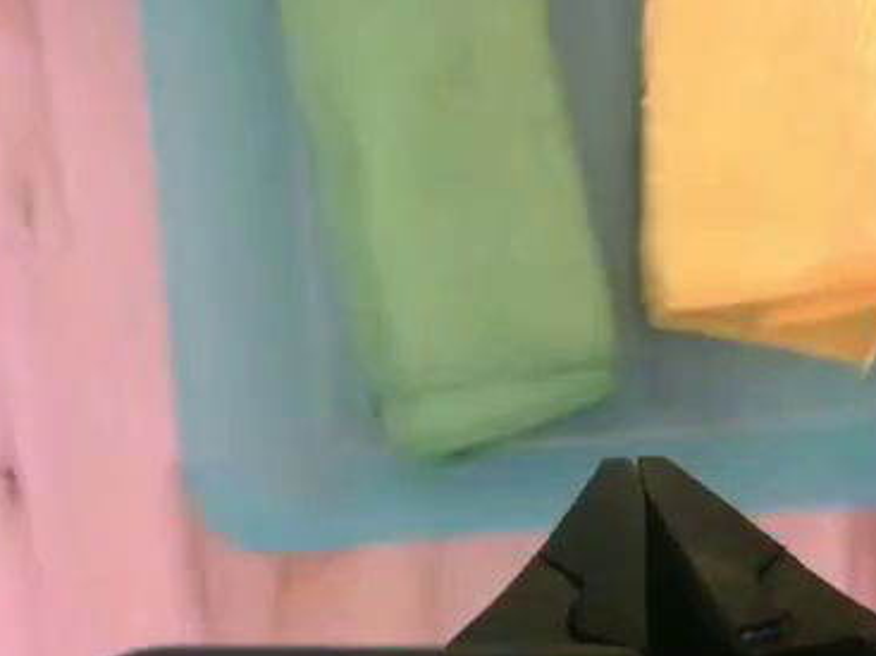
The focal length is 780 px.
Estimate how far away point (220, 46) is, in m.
0.230
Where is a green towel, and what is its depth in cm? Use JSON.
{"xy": [423, 65], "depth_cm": 18.9}
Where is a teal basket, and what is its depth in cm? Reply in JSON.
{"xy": [800, 435], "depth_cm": 22.4}
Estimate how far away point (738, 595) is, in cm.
6.7
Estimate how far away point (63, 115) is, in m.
0.233
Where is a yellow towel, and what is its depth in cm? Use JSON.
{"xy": [796, 163], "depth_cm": 17.8}
